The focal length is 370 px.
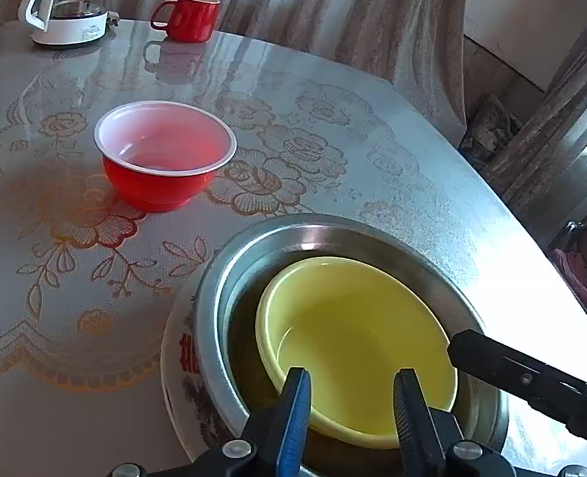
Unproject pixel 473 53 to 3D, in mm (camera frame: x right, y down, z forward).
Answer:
(1193, -1346, 2157)

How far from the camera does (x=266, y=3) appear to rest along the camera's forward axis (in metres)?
1.530

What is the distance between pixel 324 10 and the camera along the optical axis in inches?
60.70

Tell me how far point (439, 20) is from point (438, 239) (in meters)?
1.773

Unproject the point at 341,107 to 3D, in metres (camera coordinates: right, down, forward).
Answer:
(0.077, -0.227, 0.610)

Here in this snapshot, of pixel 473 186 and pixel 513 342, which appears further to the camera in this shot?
pixel 473 186

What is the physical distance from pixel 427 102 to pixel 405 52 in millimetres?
332

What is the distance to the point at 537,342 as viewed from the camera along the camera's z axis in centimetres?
34.4

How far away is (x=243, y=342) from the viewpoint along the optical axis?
0.169 metres

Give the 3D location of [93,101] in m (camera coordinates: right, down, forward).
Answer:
(-0.238, -0.164, 0.369)

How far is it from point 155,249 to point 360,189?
0.251 metres

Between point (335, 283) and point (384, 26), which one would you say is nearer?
point (335, 283)

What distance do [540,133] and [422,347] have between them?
2.416 metres

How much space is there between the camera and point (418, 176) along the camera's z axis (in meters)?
0.520

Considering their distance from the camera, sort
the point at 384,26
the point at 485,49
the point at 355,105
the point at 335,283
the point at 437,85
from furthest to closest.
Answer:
the point at 485,49, the point at 437,85, the point at 384,26, the point at 355,105, the point at 335,283

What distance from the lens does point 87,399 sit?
165 millimetres

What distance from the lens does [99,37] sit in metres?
0.489

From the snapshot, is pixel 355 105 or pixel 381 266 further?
pixel 355 105

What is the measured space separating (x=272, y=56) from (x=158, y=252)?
59.0 centimetres

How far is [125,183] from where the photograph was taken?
24.9 cm

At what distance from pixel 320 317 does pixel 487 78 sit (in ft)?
9.251

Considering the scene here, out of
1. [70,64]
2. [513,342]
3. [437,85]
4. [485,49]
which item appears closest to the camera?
[513,342]

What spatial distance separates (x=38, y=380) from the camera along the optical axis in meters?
0.160
